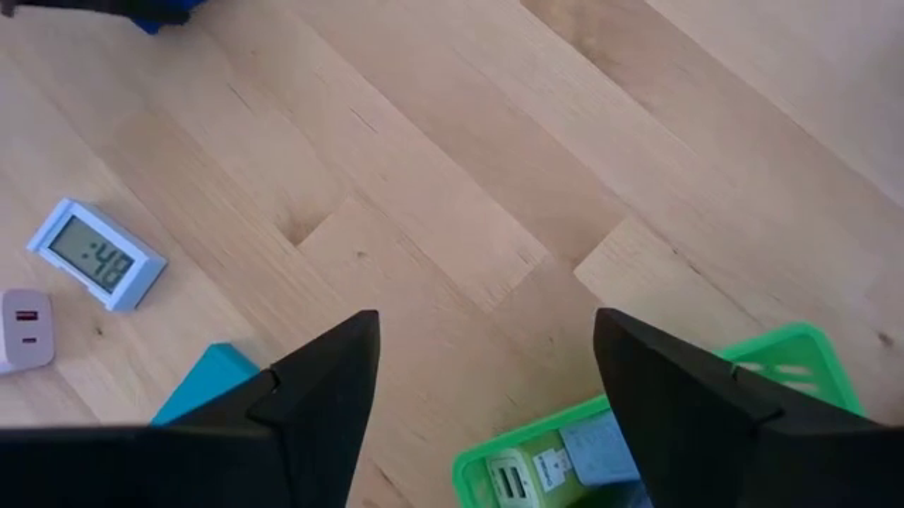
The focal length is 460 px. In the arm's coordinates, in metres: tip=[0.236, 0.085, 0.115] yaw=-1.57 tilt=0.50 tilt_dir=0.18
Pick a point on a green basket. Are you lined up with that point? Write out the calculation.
Green basket: at (788, 353)
Spot straight below the gripper: (496, 321)
Offset right in the picture ≈ 0.118 m
Offset up in the picture ≈ -0.012 m
Picture right, in the arm's axes = (cos(yaw), sin(yaw)) = (cos(-1.57), sin(-1.57)) = (0.001, -1.000)
Picture up, in the arm's axes = (-sin(yaw), cos(yaw)) = (1.000, 0.001)
Move = offset right × picture right + offset up × picture up = 0.118 × (0.001, -1.000) + (-0.012) × (1.000, 0.001) = (-0.012, -0.118) m
Goal = tip + move = (0.236, 0.085) + (-0.012, -0.118) = (0.224, -0.033) m
Length of the move = √((-0.012)² + (-0.118)²) = 0.119 m
Lined up (within 0.02 m)? 0.119 ≥ 0.02, so no
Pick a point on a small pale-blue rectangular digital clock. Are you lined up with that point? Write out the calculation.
Small pale-blue rectangular digital clock: at (79, 240)
Spot straight below the gripper: (496, 321)
Offset right in the picture ≈ -0.224 m
Offset up in the picture ≈ 0.043 m
Picture right, in the arm's axes = (cos(yaw), sin(yaw)) = (cos(-1.57), sin(-1.57)) = (0.001, -1.000)
Picture up, in the arm's axes = (-sin(yaw), cos(yaw)) = (1.000, 0.001)
Move = offset right × picture right + offset up × picture up = -0.224 × (0.001, -1.000) + 0.043 × (1.000, 0.001) = (0.043, 0.224) m
Goal = tip + move = (0.236, 0.085) + (0.043, 0.224) = (0.279, 0.309) m
Length of the move = √(0.043² + 0.224²) = 0.228 m
Lined up (within 0.02 m)? 0.228 ≥ 0.02, so no
